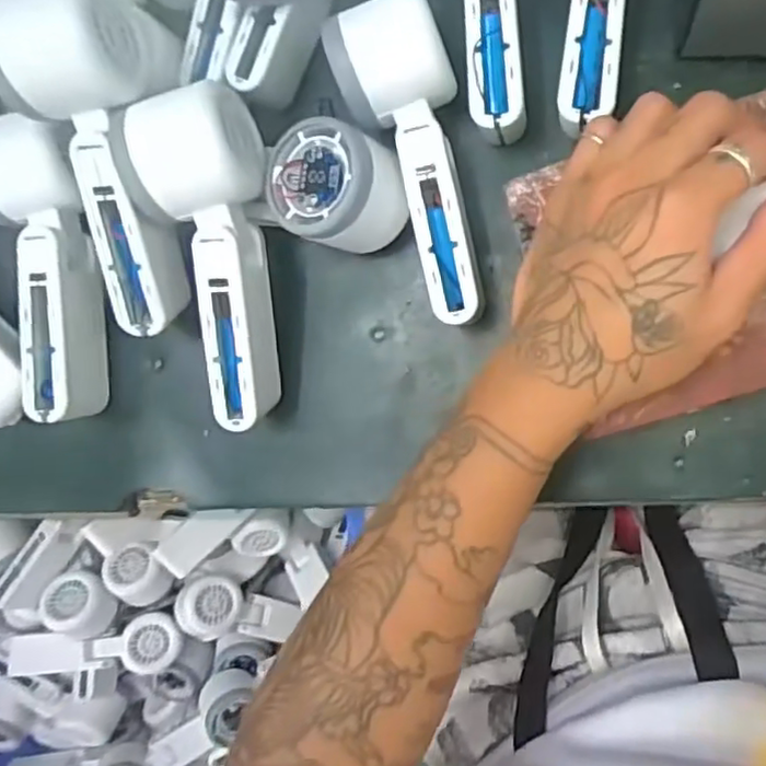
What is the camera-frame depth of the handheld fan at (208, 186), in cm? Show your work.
Edges: (163, 93), (272, 409)
Actual size parallel to the image plane ≈ 16.9 cm
Apparent size = sqrt((272 - 163)^2 + (409 - 93)^2) = 334 px
Focal length ≈ 710 px
Distance = focal length * actual size / apparent size = 710 * 16.9 / 334 = 35.9 cm
